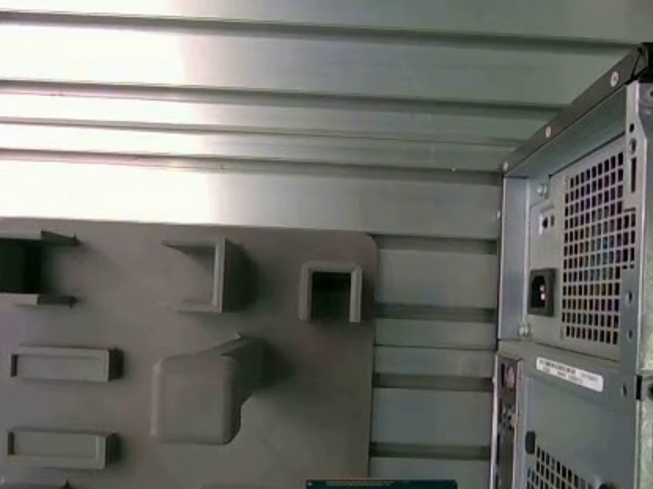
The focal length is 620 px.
1. If you measured straight from the surface at (27, 148) to the surface at (334, 241) with a ruler, what would you get?
0.186 m.
2. What's the depth of the surface at (159, 169) in this frame?
0.365 m.
3. Is the separation between the surface at (27, 148) and the camera under 0.7 m? Reply YES or NO.
YES.
4. distance from the surface at (211, 169) to the surface at (630, 40)?
0.255 m.
5. Camera distance of the surface at (334, 241)?
0.353 m.
6. Can you measure the surface at (159, 169) to the surface at (132, 275)?
0.063 m.
